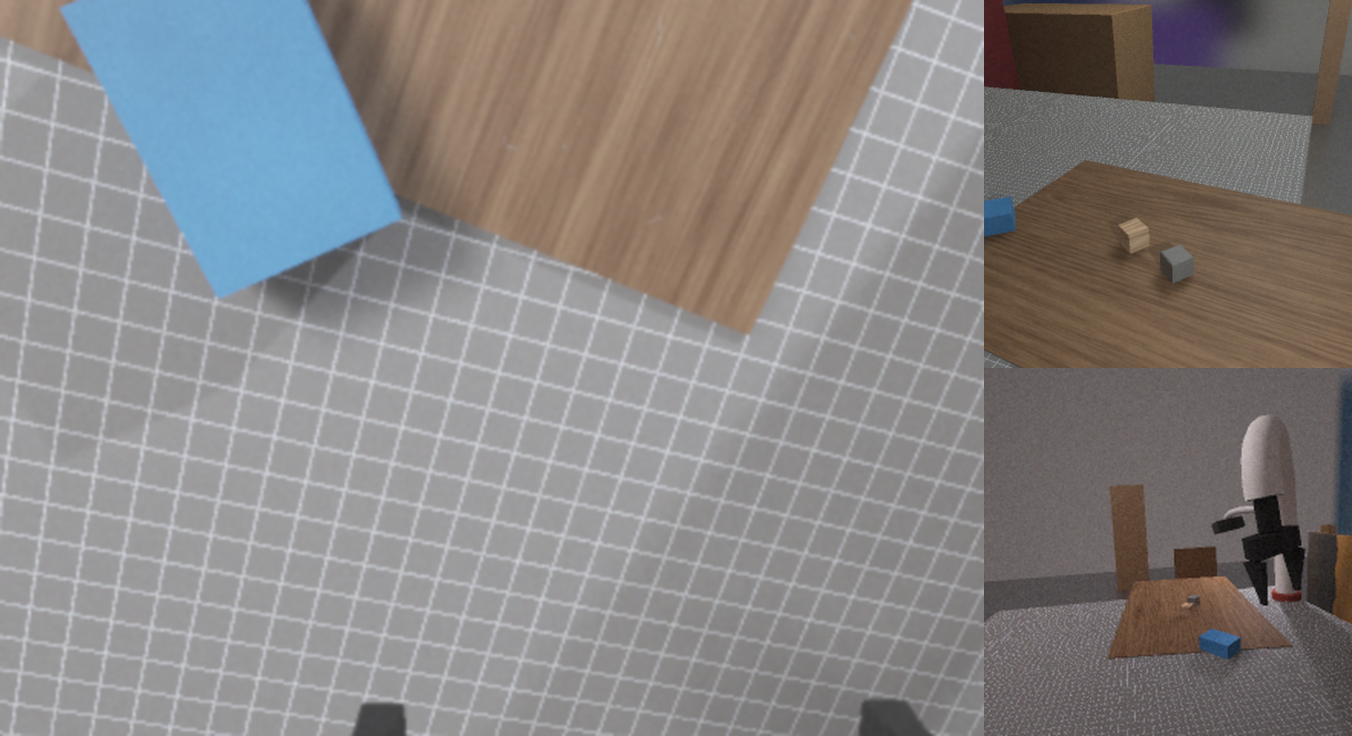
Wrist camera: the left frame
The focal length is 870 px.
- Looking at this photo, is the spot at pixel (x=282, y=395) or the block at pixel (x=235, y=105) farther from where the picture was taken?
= spot at pixel (x=282, y=395)
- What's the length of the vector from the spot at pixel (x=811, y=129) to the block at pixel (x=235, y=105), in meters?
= 0.158
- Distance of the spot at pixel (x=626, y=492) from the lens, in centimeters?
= 27.9
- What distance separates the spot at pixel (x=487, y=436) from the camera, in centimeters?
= 26.8
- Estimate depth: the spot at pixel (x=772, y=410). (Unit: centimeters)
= 27.6
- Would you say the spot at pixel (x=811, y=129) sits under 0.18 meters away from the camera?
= no
